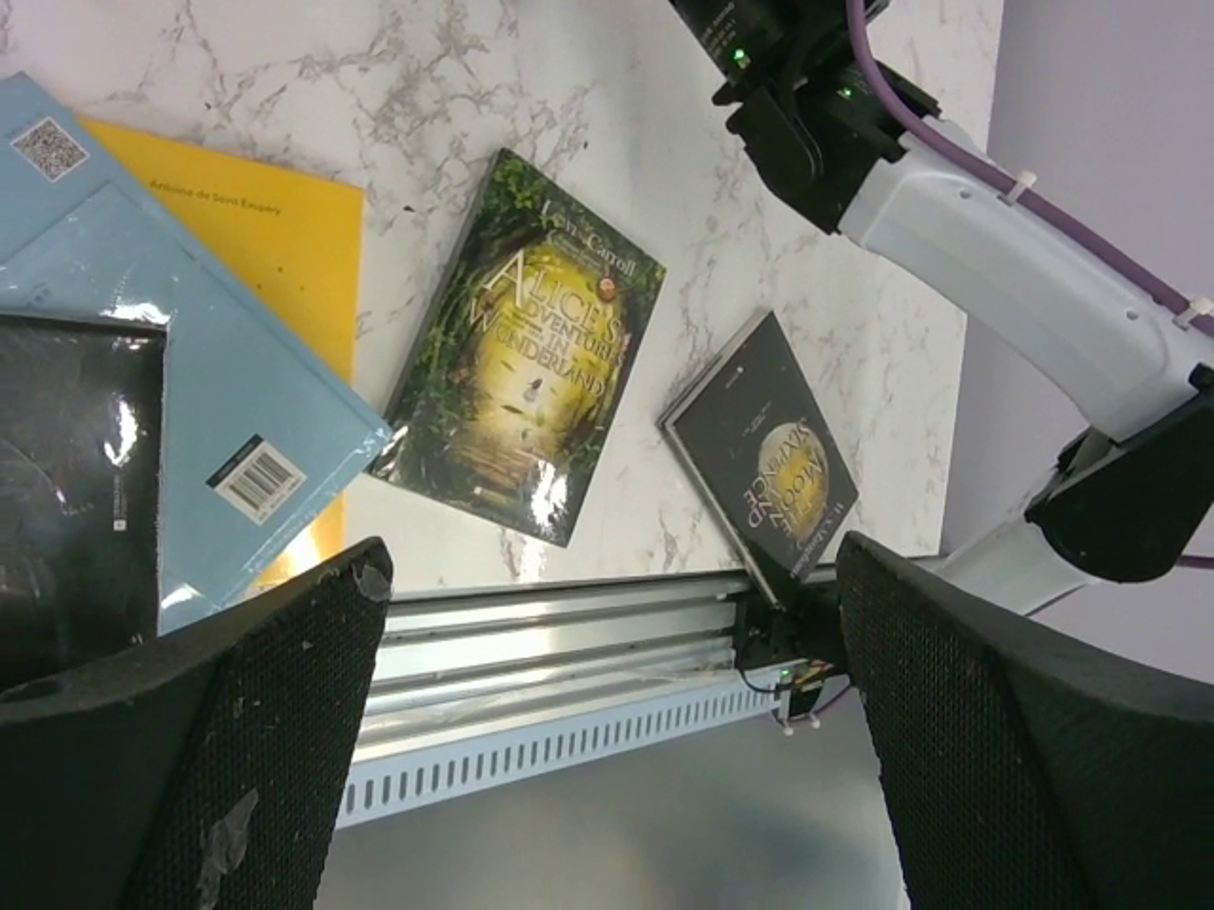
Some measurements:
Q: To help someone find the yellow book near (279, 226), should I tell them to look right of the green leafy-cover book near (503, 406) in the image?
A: no
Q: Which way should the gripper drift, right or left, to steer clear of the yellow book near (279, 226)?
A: right
